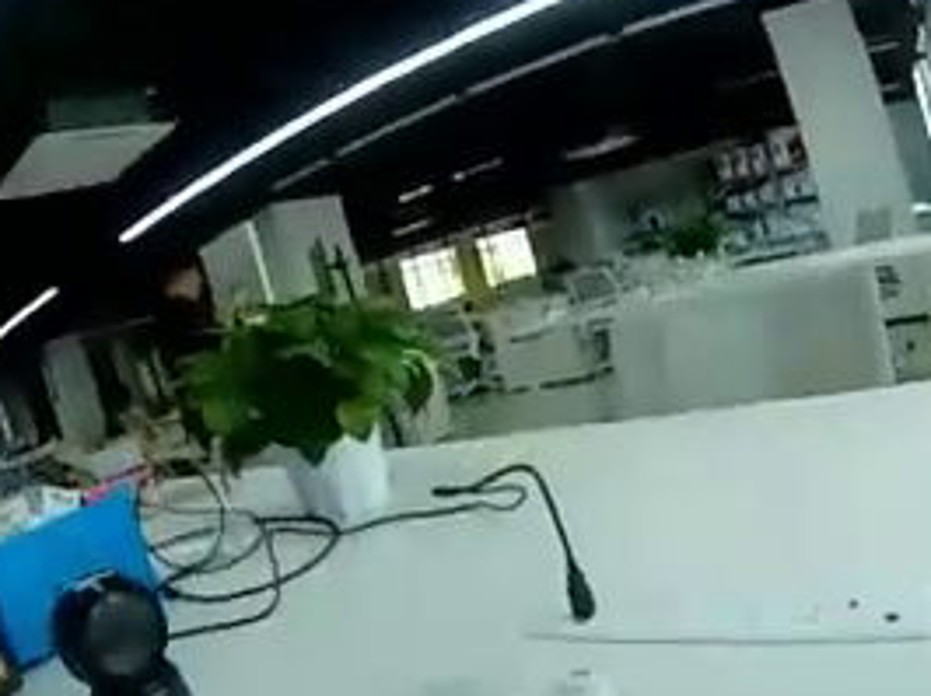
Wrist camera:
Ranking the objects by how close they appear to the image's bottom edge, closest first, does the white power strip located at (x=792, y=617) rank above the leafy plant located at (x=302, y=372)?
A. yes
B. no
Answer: A
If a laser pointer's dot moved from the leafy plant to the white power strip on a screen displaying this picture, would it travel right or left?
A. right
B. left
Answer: A
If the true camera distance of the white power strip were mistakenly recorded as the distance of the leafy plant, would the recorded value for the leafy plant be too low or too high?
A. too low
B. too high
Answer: A
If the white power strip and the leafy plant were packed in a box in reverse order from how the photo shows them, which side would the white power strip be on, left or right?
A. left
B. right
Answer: A
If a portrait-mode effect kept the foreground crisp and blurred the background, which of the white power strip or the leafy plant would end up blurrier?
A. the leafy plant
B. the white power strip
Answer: A
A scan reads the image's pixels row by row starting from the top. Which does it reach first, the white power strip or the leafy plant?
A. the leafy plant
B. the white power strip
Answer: A
